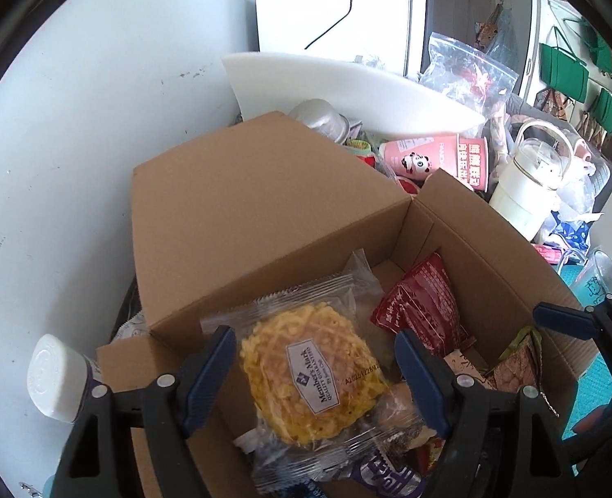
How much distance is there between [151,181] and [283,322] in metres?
0.220

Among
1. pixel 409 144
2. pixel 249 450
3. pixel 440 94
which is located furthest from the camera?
pixel 409 144

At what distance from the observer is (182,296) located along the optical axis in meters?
0.143

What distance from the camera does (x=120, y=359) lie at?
0.097 meters

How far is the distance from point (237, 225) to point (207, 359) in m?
0.115

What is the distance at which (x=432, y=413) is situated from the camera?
0.063 m

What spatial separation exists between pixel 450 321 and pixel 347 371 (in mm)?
106

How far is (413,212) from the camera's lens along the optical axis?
0.694ft

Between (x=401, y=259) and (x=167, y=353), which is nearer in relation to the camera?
(x=167, y=353)

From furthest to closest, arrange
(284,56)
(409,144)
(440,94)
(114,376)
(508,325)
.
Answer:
(409,144)
(440,94)
(284,56)
(508,325)
(114,376)

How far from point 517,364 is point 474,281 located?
0.267ft

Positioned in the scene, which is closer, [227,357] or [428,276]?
[227,357]

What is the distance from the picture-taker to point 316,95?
305 millimetres

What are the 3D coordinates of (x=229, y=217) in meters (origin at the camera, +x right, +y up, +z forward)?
(-0.060, 0.025, 0.188)

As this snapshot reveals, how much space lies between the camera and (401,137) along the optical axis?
37.1 centimetres

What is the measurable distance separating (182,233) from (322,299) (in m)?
0.117

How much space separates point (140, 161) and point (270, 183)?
25.2 centimetres

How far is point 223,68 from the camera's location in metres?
0.538

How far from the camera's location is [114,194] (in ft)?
0.851

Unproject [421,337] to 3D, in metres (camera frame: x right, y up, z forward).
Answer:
(0.085, -0.064, 0.163)

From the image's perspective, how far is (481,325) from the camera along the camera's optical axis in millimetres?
181

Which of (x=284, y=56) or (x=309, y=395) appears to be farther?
(x=284, y=56)

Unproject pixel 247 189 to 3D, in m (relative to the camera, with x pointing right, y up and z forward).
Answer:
(-0.051, 0.052, 0.211)
